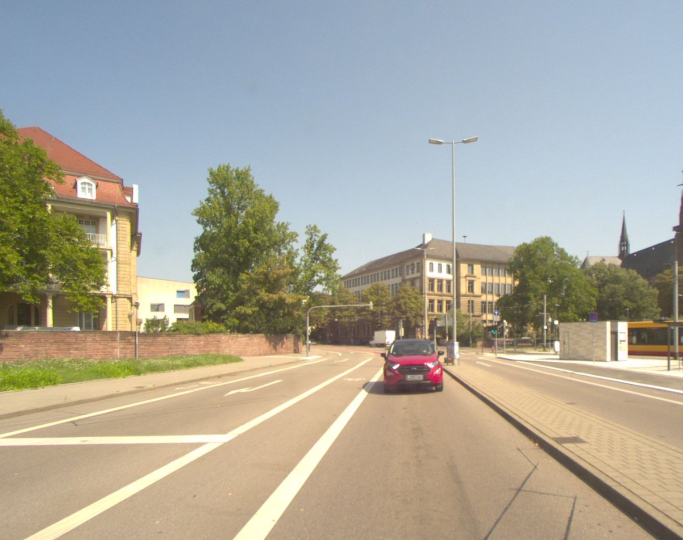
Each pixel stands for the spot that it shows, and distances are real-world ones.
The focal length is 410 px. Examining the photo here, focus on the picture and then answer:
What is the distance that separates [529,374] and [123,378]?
18165mm

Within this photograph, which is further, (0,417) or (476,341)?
(476,341)

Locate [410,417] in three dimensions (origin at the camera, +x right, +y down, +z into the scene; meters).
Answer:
(1.54, 3.25, 8.50)

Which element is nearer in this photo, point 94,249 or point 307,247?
point 94,249

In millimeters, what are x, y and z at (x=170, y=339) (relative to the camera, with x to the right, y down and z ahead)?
(-14070, 6005, 35350)

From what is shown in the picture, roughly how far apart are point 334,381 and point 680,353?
1251 inches

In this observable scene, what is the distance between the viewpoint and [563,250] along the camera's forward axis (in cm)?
7260

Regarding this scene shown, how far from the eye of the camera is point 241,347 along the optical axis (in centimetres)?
4024

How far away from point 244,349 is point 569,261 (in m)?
60.5

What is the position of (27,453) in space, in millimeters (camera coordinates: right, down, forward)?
(-5213, 3095, 7026)

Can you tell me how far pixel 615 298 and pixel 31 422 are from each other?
83.1 metres

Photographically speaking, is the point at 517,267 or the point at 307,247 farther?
the point at 517,267

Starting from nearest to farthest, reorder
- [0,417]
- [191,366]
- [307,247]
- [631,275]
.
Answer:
1. [0,417]
2. [191,366]
3. [307,247]
4. [631,275]

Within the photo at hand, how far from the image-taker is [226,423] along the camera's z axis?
8680 millimetres

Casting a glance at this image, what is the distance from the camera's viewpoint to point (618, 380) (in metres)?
15.4

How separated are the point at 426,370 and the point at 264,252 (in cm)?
4304

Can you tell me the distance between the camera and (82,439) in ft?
25.8

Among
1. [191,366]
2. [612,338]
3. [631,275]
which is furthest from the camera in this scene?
[631,275]

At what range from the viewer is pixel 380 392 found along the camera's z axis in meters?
12.6

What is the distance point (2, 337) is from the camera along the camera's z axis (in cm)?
3017

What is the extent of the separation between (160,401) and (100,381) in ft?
18.9

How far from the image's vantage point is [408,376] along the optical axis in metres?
11.3

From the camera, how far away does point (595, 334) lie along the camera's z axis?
26.2m
